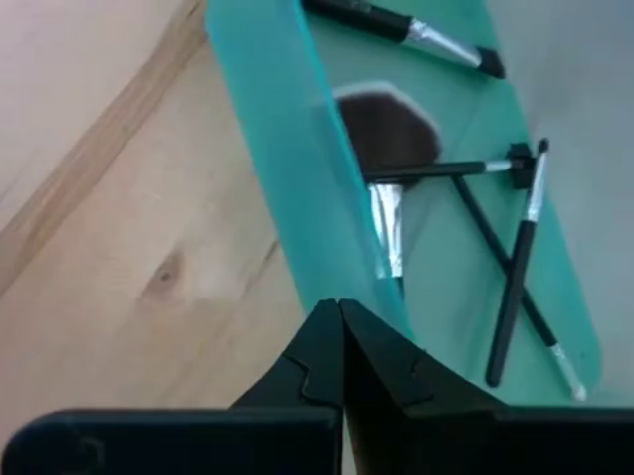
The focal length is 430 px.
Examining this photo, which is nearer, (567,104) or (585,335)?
(585,335)

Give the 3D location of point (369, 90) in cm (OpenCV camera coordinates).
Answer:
(2.3, -6.7, 19.6)

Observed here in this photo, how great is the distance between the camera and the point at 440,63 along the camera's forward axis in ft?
0.72

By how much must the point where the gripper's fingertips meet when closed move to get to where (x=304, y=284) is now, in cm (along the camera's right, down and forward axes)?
(-1.1, -0.2, 5.3)

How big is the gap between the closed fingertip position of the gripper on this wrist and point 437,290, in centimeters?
10.4

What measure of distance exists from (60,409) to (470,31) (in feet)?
0.84

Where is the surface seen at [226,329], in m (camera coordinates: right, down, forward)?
(-0.033, 0.033, 0.153)

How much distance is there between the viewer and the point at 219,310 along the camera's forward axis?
15.3 cm

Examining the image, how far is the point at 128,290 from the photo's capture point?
0.14 meters

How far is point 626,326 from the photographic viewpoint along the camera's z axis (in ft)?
0.89

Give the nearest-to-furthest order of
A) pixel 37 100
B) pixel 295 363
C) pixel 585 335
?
pixel 295 363, pixel 37 100, pixel 585 335

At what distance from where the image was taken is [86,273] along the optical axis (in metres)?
0.13

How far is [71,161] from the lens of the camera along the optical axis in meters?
0.14

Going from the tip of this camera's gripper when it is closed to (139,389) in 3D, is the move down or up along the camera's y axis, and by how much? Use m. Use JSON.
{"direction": "down", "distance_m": 0.030}

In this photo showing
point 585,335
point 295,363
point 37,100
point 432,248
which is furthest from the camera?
point 585,335

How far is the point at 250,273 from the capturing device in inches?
6.29

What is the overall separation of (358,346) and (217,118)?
11.5cm

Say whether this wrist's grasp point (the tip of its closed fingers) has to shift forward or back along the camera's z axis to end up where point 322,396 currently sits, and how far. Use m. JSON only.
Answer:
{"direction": "back", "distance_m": 0.049}

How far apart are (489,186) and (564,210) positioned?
64 mm

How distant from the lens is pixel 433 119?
0.699 ft

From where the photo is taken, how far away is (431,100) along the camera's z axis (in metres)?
0.21

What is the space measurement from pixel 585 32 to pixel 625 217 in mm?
128

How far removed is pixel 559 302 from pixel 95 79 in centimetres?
24.9

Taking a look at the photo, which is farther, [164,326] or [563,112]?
[563,112]

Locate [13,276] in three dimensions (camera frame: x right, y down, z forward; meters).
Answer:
(-0.092, 0.012, 0.125)

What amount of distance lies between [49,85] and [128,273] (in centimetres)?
6.7

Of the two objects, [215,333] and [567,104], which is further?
[567,104]
